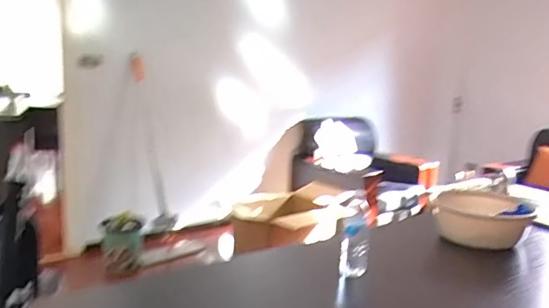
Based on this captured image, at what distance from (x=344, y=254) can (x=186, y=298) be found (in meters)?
0.442

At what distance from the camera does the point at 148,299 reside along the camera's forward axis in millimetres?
1329

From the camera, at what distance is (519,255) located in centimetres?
155.2

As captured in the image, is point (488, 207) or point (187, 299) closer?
point (187, 299)

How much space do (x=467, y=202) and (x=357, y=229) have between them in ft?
1.948

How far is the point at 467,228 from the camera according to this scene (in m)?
1.601

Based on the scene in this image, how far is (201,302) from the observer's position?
1388 millimetres

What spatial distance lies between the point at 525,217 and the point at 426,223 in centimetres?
43.3

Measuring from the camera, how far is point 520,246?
1556 mm

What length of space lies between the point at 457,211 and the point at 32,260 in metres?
1.364

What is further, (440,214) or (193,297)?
(440,214)

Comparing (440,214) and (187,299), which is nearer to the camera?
(187,299)

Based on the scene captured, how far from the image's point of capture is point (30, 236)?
1.517 metres

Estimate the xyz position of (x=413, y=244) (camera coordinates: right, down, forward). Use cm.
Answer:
(52.6, 34.3, 189.9)

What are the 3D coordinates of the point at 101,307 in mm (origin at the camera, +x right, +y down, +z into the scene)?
(-425, 378, 1254)

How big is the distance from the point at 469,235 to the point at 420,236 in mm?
336

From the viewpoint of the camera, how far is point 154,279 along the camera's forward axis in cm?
132.4

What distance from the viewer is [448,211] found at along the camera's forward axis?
1.628m

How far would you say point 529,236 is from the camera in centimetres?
156.6

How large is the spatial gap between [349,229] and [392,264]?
677mm

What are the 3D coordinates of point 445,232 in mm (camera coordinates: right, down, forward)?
(568, 260, 1666)
